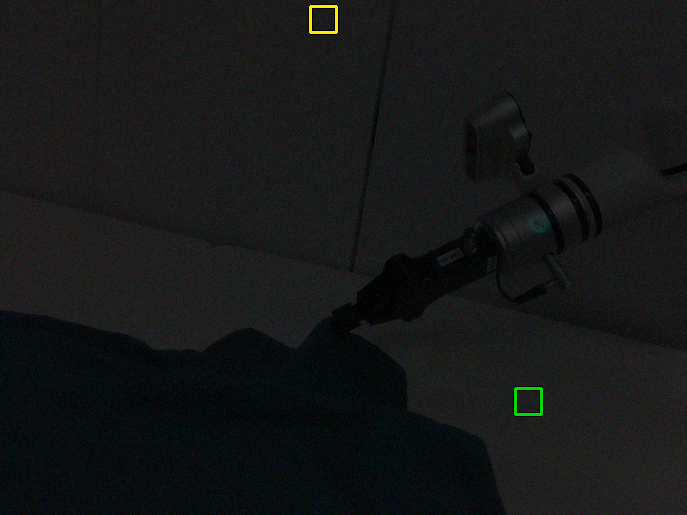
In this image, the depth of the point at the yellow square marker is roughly 774mm.
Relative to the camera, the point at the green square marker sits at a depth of 546mm.
